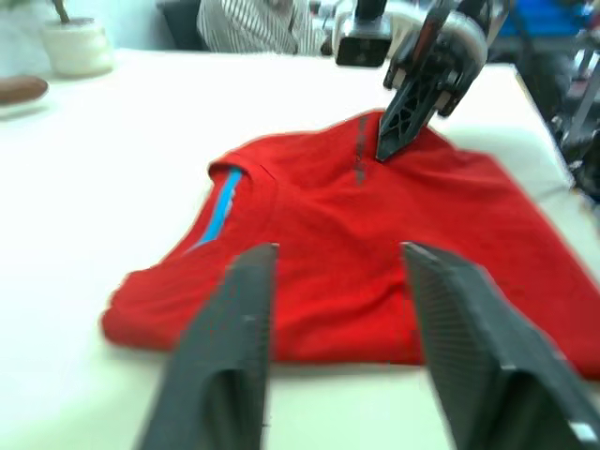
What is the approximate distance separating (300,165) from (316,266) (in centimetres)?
10.1

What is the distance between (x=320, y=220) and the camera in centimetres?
22.3

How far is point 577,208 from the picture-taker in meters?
0.267

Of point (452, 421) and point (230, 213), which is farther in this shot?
point (230, 213)

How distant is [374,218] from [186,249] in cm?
11.3

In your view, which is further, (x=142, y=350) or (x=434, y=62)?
(x=434, y=62)

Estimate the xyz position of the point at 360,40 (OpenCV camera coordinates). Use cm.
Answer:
(4.4, -13.2, 26.5)

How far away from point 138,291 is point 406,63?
0.781 feet

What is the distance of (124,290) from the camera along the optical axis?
0.188 meters

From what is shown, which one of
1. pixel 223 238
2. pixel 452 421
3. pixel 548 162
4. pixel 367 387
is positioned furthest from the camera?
pixel 548 162

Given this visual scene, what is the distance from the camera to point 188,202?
28.2 centimetres

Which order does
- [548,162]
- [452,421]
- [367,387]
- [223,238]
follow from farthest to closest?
[548,162] → [223,238] → [367,387] → [452,421]

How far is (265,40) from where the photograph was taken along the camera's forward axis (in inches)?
35.72

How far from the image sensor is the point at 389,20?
0.874 ft

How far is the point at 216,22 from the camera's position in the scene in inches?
35.54

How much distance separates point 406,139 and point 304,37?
772mm

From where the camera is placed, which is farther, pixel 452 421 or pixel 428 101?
pixel 428 101

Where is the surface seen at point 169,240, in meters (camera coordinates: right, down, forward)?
(-0.086, 0.011, 0.244)

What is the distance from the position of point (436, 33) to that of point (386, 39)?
0.034 meters

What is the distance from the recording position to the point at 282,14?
88.9 cm

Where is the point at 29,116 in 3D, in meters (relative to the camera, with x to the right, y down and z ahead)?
(-0.350, -0.138, 0.472)

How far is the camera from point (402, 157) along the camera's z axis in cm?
27.4

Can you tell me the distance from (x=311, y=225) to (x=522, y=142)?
0.261m
